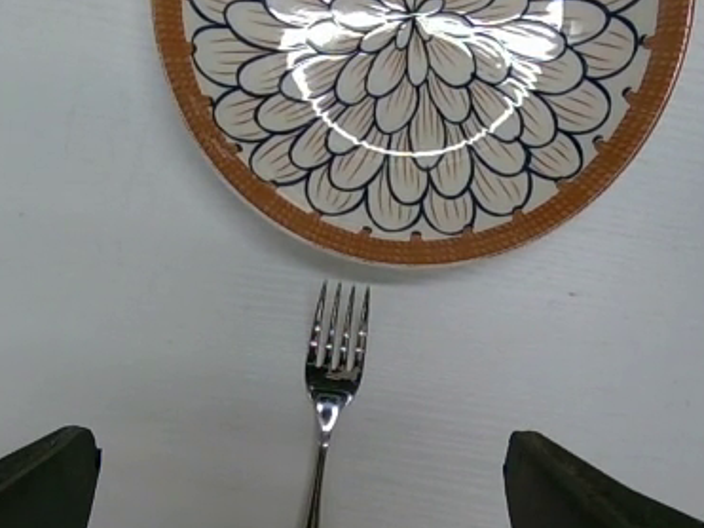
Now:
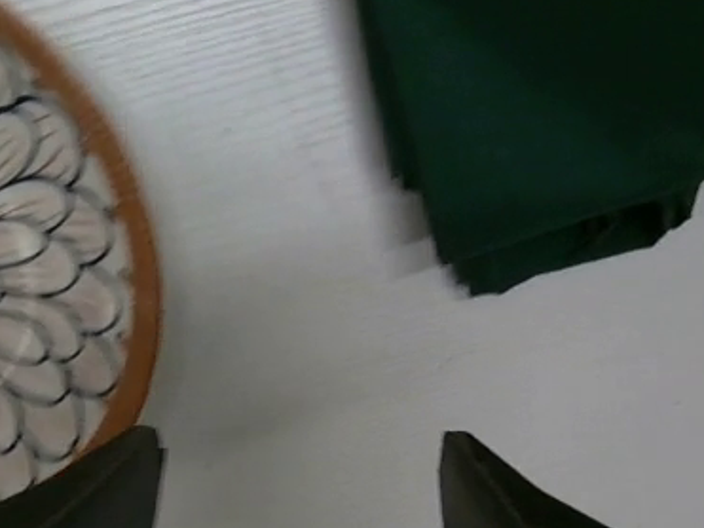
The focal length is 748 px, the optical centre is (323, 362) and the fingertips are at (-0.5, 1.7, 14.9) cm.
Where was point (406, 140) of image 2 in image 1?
out of view
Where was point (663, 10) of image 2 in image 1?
out of view
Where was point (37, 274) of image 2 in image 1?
[543, 74]
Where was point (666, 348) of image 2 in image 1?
out of view
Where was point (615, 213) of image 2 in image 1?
out of view
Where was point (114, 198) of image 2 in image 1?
[656, 28]
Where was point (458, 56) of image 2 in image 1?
out of view
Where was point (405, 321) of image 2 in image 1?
out of view
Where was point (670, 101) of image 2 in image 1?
out of view
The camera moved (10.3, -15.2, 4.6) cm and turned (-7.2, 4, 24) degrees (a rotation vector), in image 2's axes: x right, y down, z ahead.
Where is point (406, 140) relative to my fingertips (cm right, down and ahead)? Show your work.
In image 1: out of view, so can't triangulate
Estimated depth ≈ 23.5 cm
Right of the camera = (x − centre x) × depth ÷ focal length = (406 − 323) × 23.5 ÷ 748 = 2.6 cm
Down from the camera = (y − centre y) × depth ÷ focal length = (140 − 362) × 23.5 ÷ 748 = -7.0 cm
Offset = (right, down, depth) − fingertips = (2.6, -7.0, 23.5) − (-0.5, 1.7, 14.9) = (3.1, -8.7, 8.6) cm
Would closing now pinch that exact spot? no
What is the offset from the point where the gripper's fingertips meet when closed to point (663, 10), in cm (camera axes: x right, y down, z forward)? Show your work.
In image 1: out of view, so can't triangulate
Estimated depth ≈ 21.9 cm
Right of the camera ≈ 10.1 cm
Down from the camera ≈ -10.4 cm
Offset = (right, down, depth) − fingertips = (10.1, -10.4, 21.9) − (-0.5, 1.7, 14.9) = (10.6, -12.1, 7.0) cm
Would closing now pinch that exact spot? no
